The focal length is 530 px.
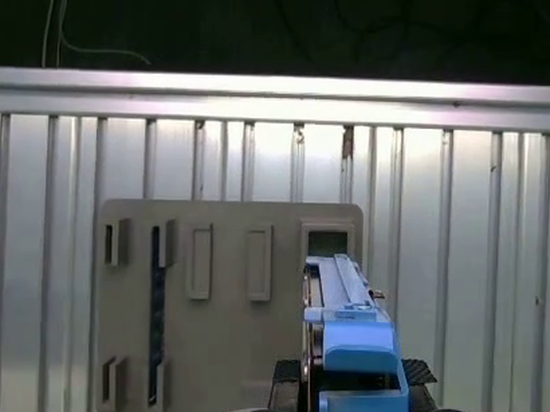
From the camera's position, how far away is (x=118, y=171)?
17.28 inches

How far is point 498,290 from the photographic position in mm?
418

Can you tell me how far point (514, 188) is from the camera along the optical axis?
415 millimetres

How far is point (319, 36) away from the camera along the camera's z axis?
1.24 m

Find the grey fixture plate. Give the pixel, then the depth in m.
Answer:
[228,353], 0.428 m

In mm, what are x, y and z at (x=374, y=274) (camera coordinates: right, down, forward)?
(80, 54, 425)

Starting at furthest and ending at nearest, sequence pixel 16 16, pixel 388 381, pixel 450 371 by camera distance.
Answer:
pixel 16 16
pixel 450 371
pixel 388 381

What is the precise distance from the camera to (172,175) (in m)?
0.43

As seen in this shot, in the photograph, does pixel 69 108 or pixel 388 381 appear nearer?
pixel 388 381

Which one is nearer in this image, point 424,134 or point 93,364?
point 424,134

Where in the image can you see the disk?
[342,299]

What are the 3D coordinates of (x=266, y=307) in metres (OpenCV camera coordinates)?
(-0.006, 0.079, 0.422)

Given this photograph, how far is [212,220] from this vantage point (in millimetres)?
424

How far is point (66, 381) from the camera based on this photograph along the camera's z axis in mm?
449

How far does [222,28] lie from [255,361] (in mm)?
1001

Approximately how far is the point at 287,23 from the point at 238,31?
0.393 ft

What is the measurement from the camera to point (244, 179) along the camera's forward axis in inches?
17.08

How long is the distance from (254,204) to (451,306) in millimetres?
177

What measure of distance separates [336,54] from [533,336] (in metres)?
0.95
